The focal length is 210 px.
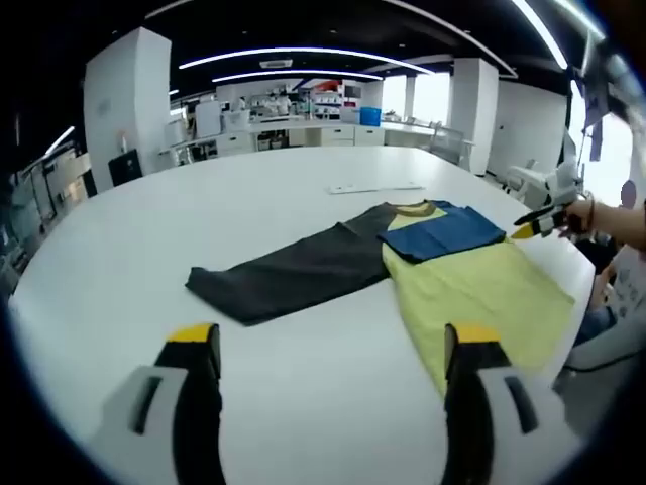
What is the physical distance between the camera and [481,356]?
0.206ft

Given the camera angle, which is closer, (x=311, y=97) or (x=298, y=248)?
(x=298, y=248)

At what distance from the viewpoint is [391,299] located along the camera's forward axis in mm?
254

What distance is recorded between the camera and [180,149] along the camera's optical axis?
1.88 m

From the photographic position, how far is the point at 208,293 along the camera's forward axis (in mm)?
249

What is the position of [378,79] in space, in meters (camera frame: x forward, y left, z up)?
(5.356, -1.510, 5.141)

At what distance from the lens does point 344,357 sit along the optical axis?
19.1cm

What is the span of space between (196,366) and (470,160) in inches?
181.73

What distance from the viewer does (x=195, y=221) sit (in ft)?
1.34

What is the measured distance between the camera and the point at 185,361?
63mm

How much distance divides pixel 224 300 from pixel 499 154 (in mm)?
5356

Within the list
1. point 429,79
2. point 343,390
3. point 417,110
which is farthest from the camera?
point 417,110

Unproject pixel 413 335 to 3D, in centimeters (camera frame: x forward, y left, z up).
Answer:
(20.8, -9.2, -10.8)

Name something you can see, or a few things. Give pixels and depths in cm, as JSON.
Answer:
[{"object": "white worktop", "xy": [263, 202], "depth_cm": 47.5}, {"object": "shirt", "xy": [444, 268], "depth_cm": 29.6}]

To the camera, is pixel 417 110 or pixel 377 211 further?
pixel 417 110

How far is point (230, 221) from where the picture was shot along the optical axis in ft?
1.33

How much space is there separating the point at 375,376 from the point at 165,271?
14.00 inches

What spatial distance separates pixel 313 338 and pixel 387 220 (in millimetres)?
271
